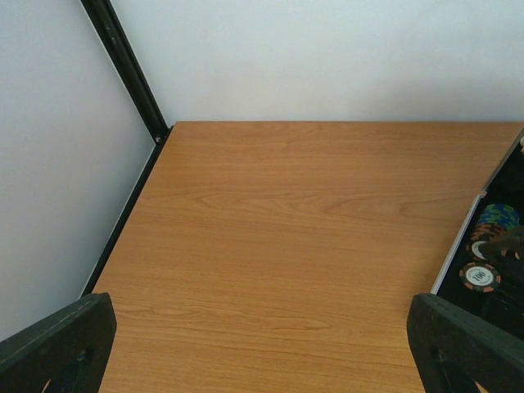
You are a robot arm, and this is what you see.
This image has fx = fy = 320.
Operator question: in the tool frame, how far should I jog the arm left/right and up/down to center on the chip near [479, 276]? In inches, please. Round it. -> 10 right, then 7 down
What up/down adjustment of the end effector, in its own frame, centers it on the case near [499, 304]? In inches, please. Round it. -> 7 down
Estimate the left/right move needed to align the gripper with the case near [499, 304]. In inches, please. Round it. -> 10 right
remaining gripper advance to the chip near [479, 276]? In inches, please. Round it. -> 9
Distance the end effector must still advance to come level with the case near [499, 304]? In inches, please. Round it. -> 8
